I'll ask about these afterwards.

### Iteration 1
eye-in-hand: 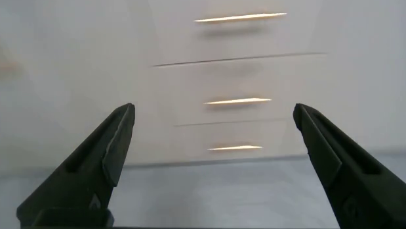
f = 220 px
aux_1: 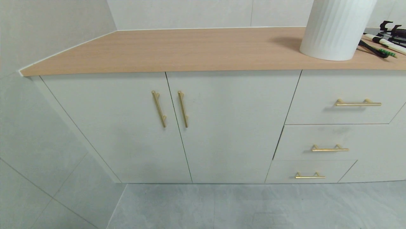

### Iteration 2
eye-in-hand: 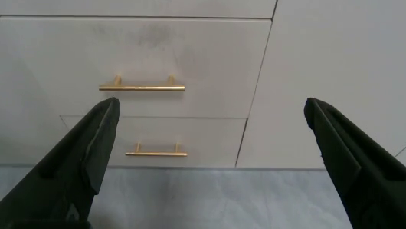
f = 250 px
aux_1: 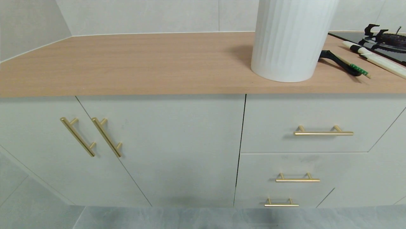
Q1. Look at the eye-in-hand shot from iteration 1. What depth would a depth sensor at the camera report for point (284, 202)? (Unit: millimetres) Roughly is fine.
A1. roughly 778 mm

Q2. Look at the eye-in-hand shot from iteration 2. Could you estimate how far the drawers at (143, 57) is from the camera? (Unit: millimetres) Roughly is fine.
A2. roughly 413 mm

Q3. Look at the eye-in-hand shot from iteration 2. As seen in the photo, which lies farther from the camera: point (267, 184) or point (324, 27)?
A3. point (267, 184)

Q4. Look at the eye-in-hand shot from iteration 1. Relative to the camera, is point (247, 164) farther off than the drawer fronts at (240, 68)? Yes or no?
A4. yes

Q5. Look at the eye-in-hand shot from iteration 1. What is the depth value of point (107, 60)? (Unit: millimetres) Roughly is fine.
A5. roughly 521 mm

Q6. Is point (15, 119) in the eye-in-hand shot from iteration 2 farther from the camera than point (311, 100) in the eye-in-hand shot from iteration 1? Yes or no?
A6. no

